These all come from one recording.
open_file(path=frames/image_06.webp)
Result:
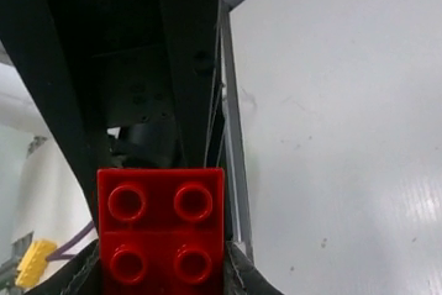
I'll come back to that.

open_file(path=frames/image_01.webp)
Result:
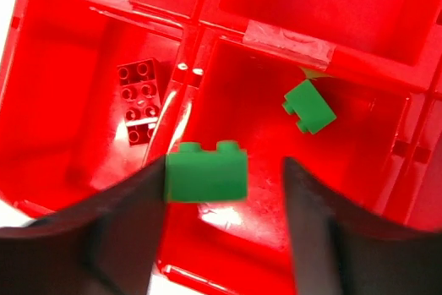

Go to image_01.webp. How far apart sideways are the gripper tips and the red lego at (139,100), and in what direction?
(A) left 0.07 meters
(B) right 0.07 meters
A
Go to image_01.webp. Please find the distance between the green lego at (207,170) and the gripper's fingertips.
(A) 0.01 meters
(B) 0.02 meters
B
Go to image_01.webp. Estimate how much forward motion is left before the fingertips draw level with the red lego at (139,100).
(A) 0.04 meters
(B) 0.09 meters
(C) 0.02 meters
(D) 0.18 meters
B
